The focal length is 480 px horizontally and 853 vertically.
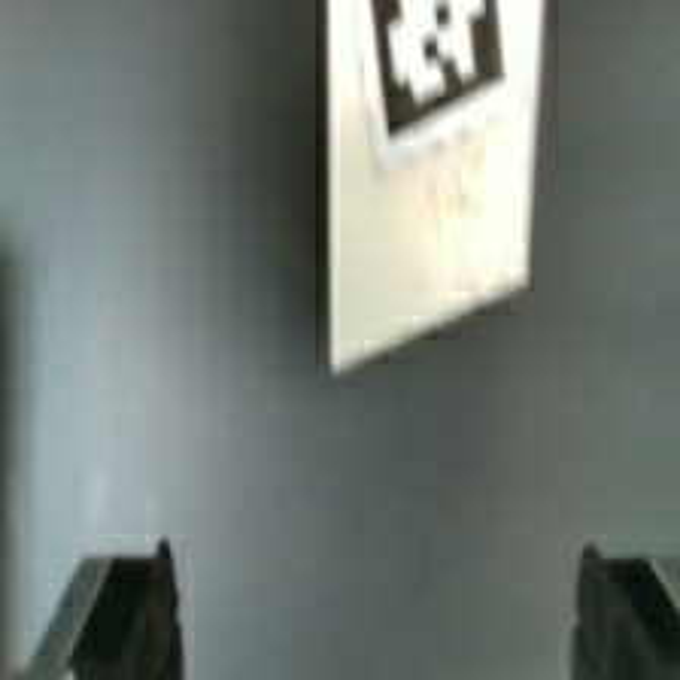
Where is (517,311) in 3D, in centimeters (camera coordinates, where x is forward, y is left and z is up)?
(12.0, -4.3, 0.3)

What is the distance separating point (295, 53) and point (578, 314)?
7.8cm

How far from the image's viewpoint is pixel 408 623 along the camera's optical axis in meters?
0.132

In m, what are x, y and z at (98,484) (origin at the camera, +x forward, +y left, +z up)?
(0.128, 0.065, -0.022)

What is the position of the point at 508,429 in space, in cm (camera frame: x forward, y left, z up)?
(12.5, -4.2, -1.4)

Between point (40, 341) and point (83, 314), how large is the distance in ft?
0.040

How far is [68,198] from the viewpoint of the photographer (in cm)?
11.8

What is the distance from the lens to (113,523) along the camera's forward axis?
0.425 feet

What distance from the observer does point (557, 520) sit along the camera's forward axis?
128mm

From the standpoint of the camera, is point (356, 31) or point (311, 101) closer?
point (356, 31)

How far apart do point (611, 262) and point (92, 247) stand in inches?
5.04

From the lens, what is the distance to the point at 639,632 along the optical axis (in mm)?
68

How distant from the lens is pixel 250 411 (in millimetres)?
125

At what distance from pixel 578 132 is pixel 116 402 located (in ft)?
0.396

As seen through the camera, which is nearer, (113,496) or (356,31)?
(356,31)

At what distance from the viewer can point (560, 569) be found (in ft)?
0.425

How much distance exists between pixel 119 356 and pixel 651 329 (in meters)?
0.134

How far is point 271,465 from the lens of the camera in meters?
0.127

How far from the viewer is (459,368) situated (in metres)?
0.123

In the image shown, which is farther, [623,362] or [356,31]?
[623,362]

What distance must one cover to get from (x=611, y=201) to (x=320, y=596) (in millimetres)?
93
